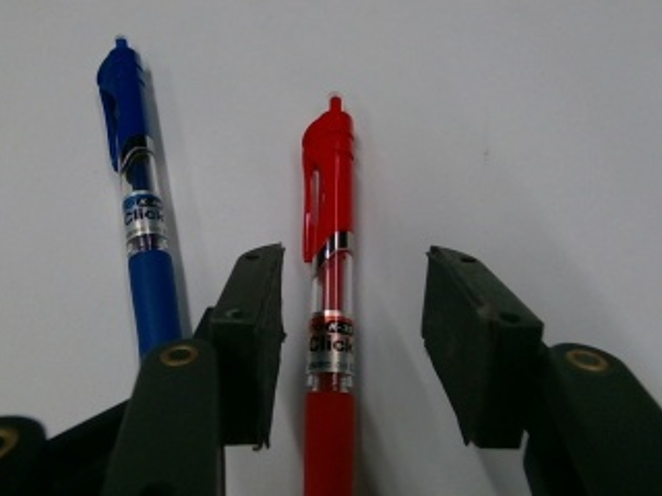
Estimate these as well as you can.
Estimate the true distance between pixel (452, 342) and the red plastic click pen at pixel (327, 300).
They're about 4.0 cm apart.
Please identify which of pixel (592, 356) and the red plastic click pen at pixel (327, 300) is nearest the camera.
Looks like pixel (592, 356).
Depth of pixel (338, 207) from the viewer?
The camera is 12.9 cm from pixel (338, 207).
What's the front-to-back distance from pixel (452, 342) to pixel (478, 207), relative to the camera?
Around 5.4 cm deeper.
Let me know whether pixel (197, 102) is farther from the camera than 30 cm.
nope
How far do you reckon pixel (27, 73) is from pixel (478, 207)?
Somewhere around 17.4 cm.
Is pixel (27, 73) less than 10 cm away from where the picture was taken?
nope
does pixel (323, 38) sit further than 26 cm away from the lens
nope
